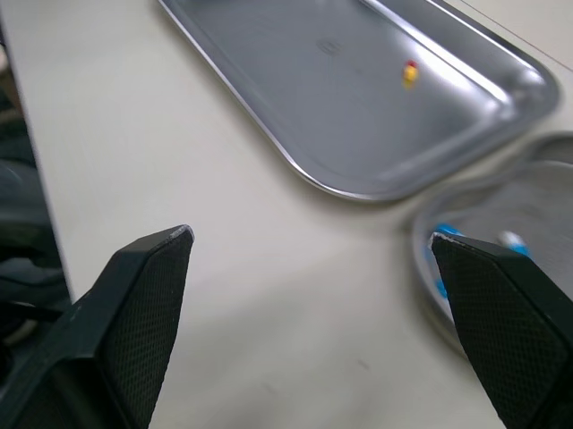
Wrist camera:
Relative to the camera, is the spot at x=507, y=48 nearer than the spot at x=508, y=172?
no
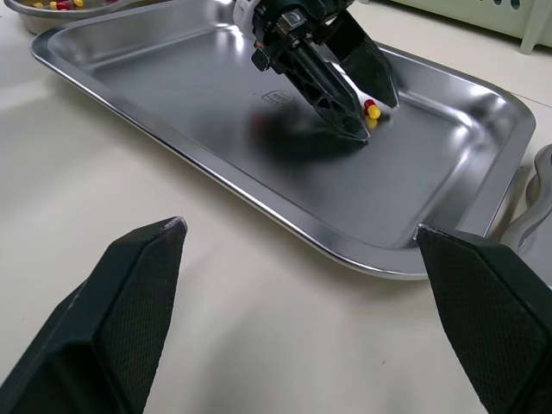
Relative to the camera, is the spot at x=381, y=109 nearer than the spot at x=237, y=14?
no
